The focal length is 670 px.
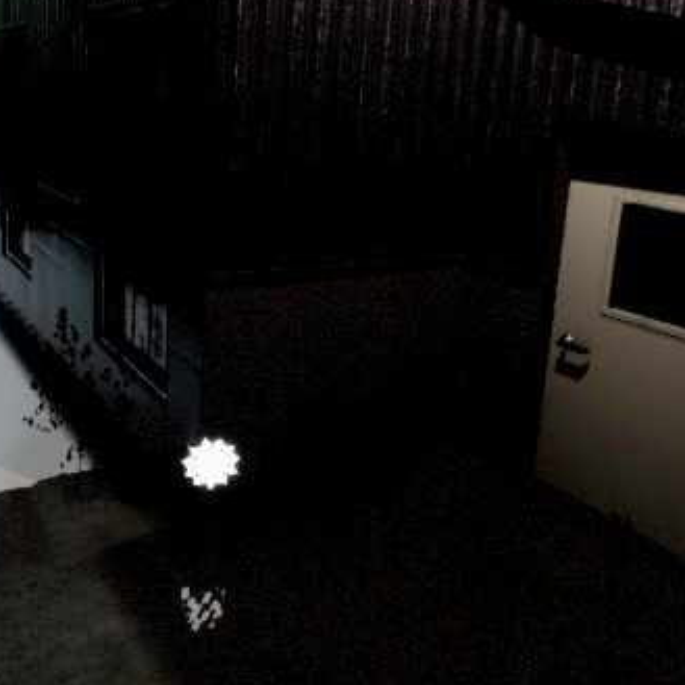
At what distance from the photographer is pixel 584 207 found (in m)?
4.15

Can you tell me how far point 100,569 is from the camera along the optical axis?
12.7 ft

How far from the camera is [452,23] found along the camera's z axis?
4.18m

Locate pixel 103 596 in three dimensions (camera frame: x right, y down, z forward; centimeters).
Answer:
(-112, 119, 368)

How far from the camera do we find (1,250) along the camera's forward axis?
27.3 ft

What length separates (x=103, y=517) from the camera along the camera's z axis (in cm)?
443

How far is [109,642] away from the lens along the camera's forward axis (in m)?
3.40

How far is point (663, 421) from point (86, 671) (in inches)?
126

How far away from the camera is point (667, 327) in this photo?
12.4ft

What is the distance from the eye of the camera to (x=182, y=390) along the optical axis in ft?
14.0

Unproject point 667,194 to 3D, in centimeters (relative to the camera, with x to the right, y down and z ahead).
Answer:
(194, -87, 365)

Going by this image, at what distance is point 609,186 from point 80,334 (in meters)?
4.38

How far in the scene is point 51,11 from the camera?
19.2 ft

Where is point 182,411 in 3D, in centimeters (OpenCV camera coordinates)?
(-92, 37, 429)
